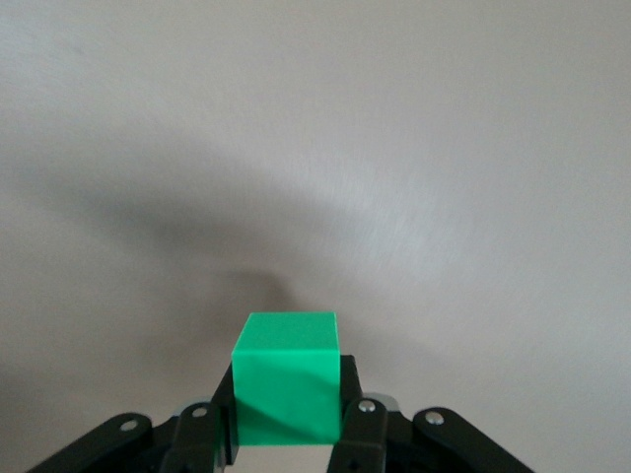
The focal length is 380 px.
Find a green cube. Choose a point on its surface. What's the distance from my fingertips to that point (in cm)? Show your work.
Where the fingertips would meet: pixel (292, 376), depth ≈ 16.4 cm
Green cube: pixel (286, 355), depth ≈ 12.6 cm
Forward = object depth - fingertip depth = 12.6 - 16.4 = -3.8 cm
Right of the fingertips ≈ 0.0 cm
Down from the fingertips ≈ -2.1 cm
Distance = √(forward² + right² + down²) = √((-3.8)² + 0.0² + (-2.1)²) = 4.3 cm
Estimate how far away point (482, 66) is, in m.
0.217
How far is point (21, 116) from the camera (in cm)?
21.0
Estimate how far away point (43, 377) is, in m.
0.221
